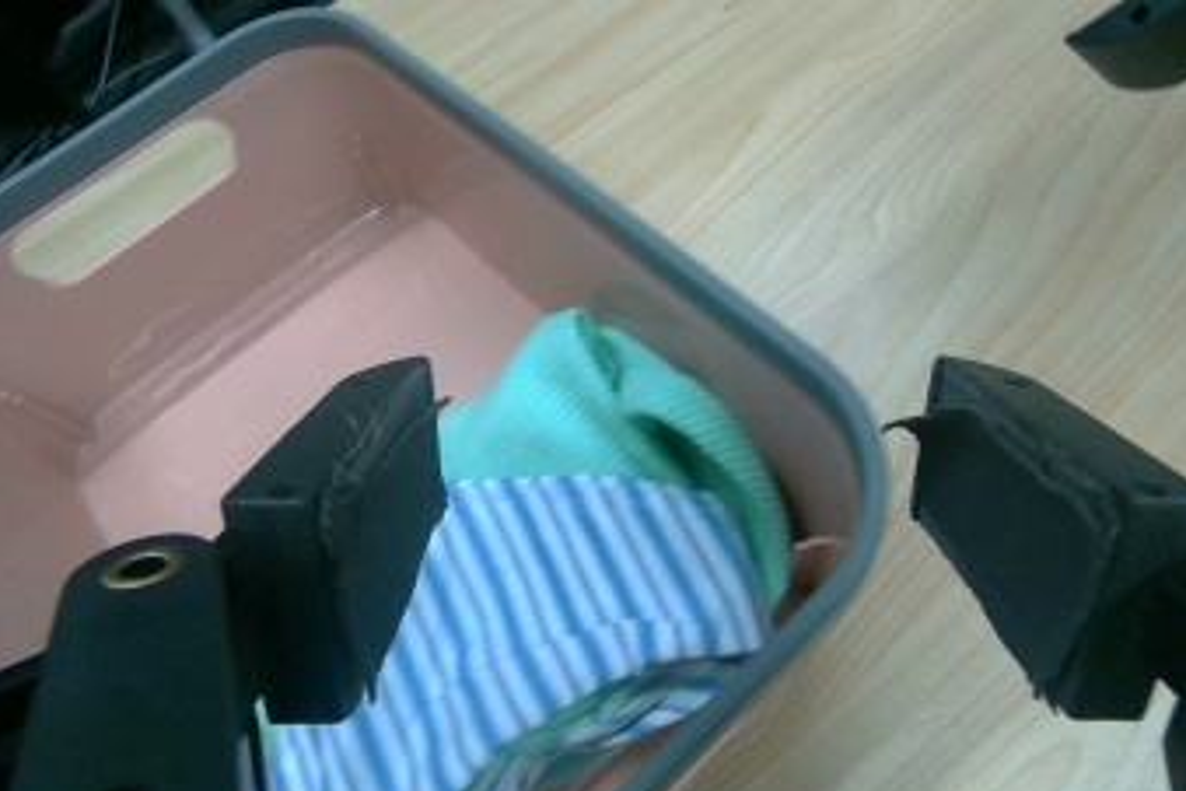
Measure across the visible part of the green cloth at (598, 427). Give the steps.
Actual span ≈ 9.1 cm
Endpoints: (496, 387), (779, 499)
Apparent span = √((779 − 496)² + (499 − 387)²) = 304 px
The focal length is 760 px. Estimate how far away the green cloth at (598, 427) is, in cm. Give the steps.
Depth = focal length × actual span ÷ apparent span = 760 × 9.1 ÷ 304 = 22.8 cm
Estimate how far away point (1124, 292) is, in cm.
25.5
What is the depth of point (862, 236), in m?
0.285
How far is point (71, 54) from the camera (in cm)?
157.7
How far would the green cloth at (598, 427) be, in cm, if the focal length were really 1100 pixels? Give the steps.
Depth = focal length × actual span ÷ apparent span = 1100 × 9.1 ÷ 304 = 32.9 cm
